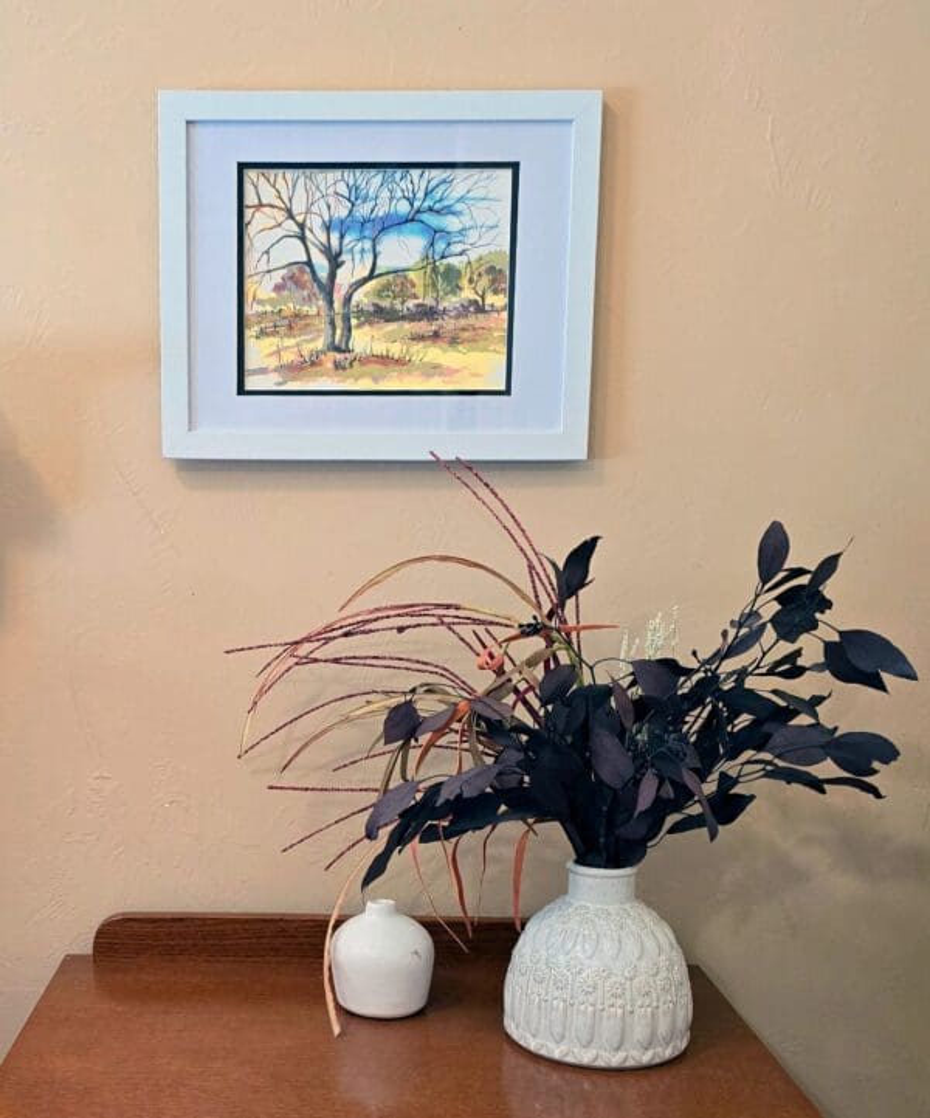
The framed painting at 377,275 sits 1.65 m from the camera.
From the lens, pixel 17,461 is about 1.67 m away.
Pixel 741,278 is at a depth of 1.66 m.
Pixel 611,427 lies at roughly 1.67 m from the camera.
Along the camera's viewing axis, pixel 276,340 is 1.65 m out.
